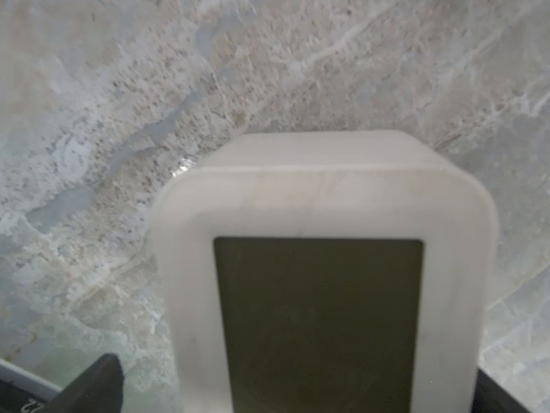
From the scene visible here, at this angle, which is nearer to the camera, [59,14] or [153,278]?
[59,14]

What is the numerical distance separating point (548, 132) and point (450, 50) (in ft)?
0.131

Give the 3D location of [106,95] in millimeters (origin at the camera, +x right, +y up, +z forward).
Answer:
(-54, 34, 109)

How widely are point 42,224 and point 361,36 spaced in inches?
5.03

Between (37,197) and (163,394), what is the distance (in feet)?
0.300

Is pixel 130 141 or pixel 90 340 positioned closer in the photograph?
pixel 130 141

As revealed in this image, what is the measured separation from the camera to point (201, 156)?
11.3cm

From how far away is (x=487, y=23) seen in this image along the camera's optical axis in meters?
0.090

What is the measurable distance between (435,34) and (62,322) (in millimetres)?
169

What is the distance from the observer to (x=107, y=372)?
0.092m

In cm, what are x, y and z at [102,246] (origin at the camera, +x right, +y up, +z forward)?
(-6.4, -1.3, 12.9)

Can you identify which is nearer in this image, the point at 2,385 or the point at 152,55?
the point at 152,55

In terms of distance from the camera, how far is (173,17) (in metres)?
0.098

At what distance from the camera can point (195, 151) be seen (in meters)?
0.113

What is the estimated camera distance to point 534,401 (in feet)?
0.442

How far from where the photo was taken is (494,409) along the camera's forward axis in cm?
7.4

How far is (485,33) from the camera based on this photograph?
9.0 centimetres
